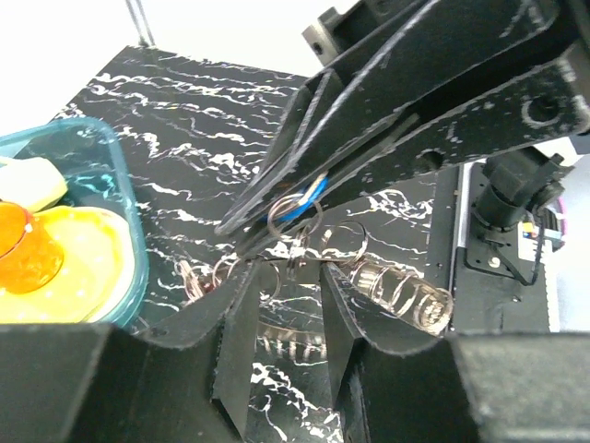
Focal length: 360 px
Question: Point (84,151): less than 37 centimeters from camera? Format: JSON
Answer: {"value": false}

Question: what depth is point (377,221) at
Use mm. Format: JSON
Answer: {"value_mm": 539}

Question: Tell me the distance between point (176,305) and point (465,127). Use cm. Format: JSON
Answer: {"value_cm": 43.9}

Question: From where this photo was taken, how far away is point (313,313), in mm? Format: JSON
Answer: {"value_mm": 462}

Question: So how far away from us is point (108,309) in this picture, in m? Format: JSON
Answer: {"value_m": 0.444}

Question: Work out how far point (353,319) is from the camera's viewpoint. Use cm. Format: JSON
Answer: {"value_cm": 8.9}

